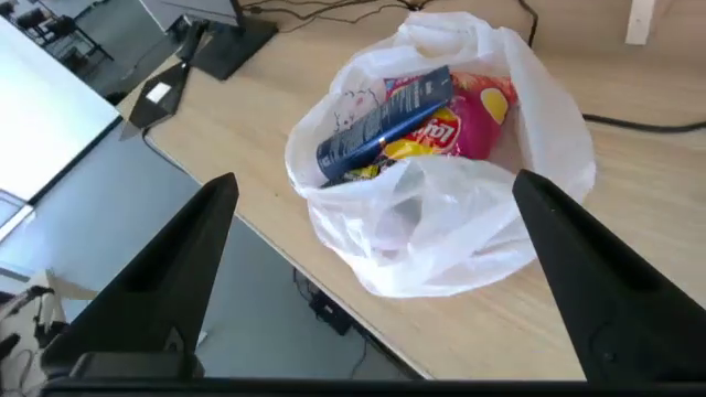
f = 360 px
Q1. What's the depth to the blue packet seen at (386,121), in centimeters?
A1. around 36.7 cm

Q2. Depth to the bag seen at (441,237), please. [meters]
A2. around 0.253 m

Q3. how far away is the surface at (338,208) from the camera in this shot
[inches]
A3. around 12.6 in

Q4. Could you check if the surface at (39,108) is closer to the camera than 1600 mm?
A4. no

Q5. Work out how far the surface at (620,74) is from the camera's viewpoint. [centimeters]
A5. around 39.4 cm

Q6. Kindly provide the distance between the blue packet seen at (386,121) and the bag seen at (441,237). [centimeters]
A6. around 15.8 cm

